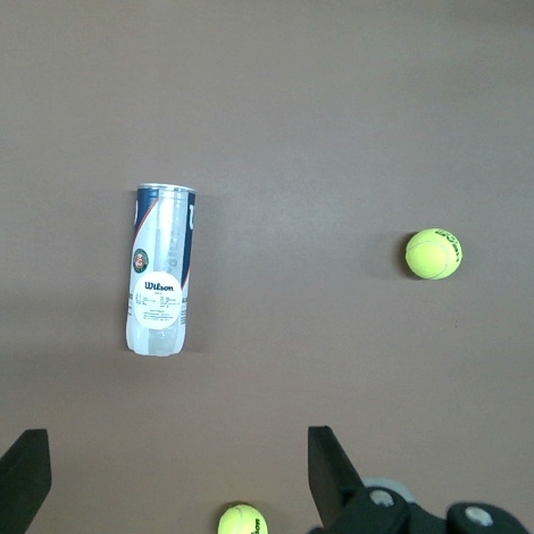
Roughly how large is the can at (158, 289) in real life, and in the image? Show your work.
Real size ≈ 20.7 cm
Opposite edges: (154, 354), (166, 184)
Size in pixels = √((166 - 154)² + (354 - 184)²) = 170 px
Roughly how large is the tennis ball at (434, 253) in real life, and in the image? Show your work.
Real size ≈ 6.4 cm
Opposite edges: (434, 228), (434, 278)
Size in pixels = 278 - 228 = 50 px
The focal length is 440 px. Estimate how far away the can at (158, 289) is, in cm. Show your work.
Distance from the camera = focal length · real size / size in pixels = 440 · 20.7 / 170 = 53.6 cm
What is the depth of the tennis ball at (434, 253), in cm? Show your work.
Distance from the camera = focal length · real size / size in pixels = 440 · 6.4 / 50 = 56.3 cm
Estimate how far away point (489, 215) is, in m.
0.604
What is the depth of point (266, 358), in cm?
61.3
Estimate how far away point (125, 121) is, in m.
0.586
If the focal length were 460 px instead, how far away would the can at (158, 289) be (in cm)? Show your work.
Distance from the camera = focal length · real size / size in pixels = 460 · 20.7 / 170 = 56.0 cm
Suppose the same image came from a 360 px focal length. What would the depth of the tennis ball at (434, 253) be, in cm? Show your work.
Distance from the camera = focal length · real size / size in pixels = 360 · 6.4 / 50 = 46.1 cm
